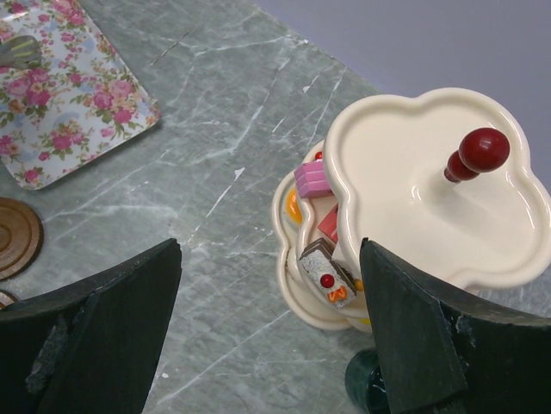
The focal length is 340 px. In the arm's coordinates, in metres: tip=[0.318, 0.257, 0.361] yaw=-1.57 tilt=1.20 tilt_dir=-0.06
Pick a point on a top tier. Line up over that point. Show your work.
Top tier: pixel (477, 233)
Spot straight below the gripper: (241, 294)
Gap right in the picture: about 0.183 m
Gap up in the picture: about 0.037 m
Picture right, in the arm's axes = (cos(yaw), sin(yaw)) = (cos(-1.57), sin(-1.57)) = (0.001, -1.000)
Picture up, in the arm's axes = (-sin(yaw), cos(yaw)) = (1.000, 0.001)
Move = gap right * picture right + gap up * picture up = 0.183 * (0.001, -1.000) + 0.037 * (1.000, 0.001) = (0.037, -0.183) m
Target = tip + move = (0.318, 0.257) + (0.037, -0.183) = (0.355, 0.074) m
Distance to move = sqrt(0.037^2 + (-0.183)^2) = 0.187 m
Lined up already (within 0.02 m)? 0.187 >= 0.02, so no
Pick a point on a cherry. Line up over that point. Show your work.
Cherry: pixel (485, 148)
Spot straight below the gripper: (241, 294)
Gap right in the picture: about 0.141 m
Gap up in the picture: about 0.074 m
Picture right, in the arm's axes = (cos(yaw), sin(yaw)) = (cos(-1.57), sin(-1.57)) = (0.001, -1.000)
Picture up, in the arm's axes = (-sin(yaw), cos(yaw)) = (1.000, 0.001)
Move = gap right * picture right + gap up * picture up = 0.141 * (0.001, -1.000) + 0.074 * (1.000, 0.001) = (0.074, -0.141) m
Target = tip + move = (0.318, 0.257) + (0.074, -0.141) = (0.392, 0.116) m
Distance to move = sqrt(0.074^2 + (-0.141)^2) = 0.159 m
Lined up already (within 0.02 m)? 0.159 >= 0.02, so no
